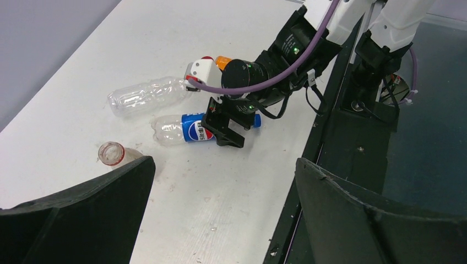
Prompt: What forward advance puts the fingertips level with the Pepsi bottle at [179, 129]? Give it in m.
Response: ~0.263 metres.

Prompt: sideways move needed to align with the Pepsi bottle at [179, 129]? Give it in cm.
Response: 11.6 centimetres left.

